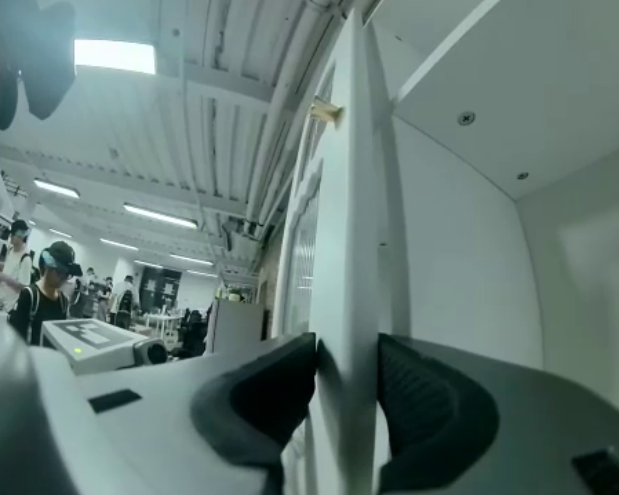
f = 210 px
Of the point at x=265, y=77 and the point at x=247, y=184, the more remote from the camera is the point at x=247, y=184.
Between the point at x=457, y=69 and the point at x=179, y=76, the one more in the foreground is the point at x=457, y=69.
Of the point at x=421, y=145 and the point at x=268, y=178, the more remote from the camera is the point at x=268, y=178.
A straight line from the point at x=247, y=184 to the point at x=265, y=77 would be 141 centimeters long.
